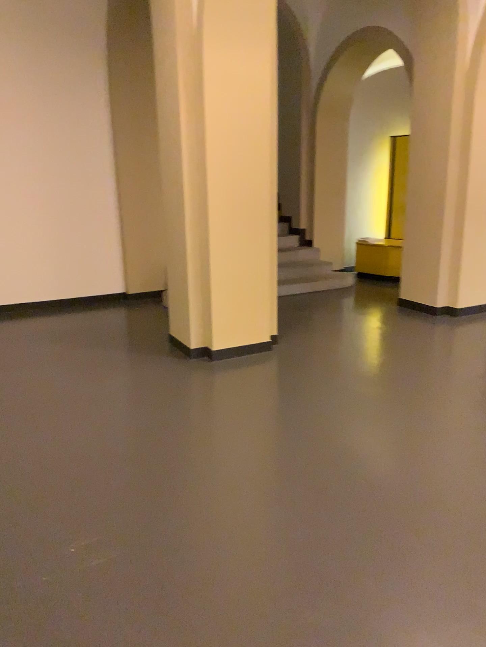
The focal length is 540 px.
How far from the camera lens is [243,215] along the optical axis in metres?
4.14

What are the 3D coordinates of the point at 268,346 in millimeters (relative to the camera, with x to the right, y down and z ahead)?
(224, 255, 4586)

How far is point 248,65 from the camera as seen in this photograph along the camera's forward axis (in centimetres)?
387

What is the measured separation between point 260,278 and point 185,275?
61 cm

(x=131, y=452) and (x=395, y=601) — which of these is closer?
(x=395, y=601)

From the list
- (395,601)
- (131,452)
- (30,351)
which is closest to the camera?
(395,601)

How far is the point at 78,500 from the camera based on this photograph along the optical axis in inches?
96.1

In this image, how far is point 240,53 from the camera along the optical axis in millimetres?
3822

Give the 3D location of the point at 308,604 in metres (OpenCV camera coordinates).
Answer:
(0.23, 0.99, 1.85)

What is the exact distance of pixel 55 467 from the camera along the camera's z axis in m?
2.73

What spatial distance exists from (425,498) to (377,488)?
22cm

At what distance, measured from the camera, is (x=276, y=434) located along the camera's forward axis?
10.0 feet

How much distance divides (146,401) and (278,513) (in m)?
1.44

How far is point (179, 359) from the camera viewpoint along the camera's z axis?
4344mm

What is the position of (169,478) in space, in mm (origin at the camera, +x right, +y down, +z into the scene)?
(-353, 789, 2631)

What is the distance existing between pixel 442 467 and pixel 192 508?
1.27 m

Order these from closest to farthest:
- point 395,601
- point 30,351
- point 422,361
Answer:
point 395,601 → point 422,361 → point 30,351

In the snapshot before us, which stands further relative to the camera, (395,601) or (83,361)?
(83,361)

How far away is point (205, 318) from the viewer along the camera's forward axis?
4.23 metres

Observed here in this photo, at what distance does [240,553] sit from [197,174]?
276 cm

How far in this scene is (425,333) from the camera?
4914 millimetres

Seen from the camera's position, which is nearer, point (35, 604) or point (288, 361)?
point (35, 604)

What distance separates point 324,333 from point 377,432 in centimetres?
197
